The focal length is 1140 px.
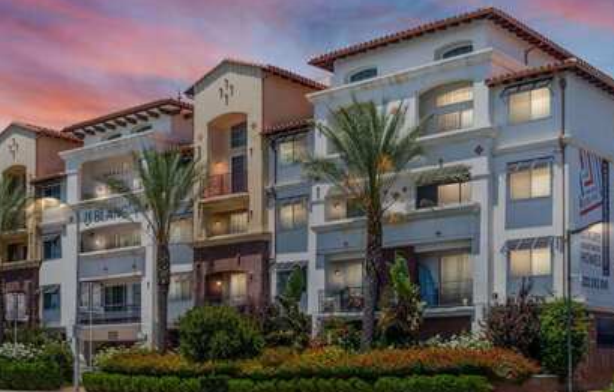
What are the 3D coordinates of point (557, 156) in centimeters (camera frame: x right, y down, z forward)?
(1002, -156, 4503)

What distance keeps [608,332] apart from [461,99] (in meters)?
11.7

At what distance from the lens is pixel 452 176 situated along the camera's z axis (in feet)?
159

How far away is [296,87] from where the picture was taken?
60.4 m

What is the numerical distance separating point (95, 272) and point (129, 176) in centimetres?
638

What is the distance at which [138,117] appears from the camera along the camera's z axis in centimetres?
6797

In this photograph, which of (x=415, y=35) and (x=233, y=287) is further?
(x=233, y=287)

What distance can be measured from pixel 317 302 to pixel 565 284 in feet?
44.6

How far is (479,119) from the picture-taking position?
47.7 metres

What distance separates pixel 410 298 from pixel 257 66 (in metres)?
17.2

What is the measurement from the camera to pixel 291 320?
51944 millimetres

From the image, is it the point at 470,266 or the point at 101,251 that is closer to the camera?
the point at 470,266

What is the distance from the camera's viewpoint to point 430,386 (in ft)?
125

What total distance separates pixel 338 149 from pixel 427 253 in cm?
689

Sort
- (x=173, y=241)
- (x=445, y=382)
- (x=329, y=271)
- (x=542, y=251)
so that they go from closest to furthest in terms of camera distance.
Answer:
1. (x=445, y=382)
2. (x=542, y=251)
3. (x=329, y=271)
4. (x=173, y=241)

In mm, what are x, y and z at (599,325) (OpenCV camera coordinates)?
(12108, 5345, 46589)

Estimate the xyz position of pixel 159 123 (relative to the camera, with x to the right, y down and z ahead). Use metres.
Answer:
(-8.60, -4.22, 66.91)

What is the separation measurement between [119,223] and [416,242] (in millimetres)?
24426

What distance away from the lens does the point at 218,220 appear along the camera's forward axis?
62225 millimetres

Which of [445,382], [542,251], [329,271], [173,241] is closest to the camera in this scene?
[445,382]

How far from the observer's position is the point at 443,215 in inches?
1909

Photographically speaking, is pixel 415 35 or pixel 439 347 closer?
pixel 439 347

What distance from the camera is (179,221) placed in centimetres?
6396
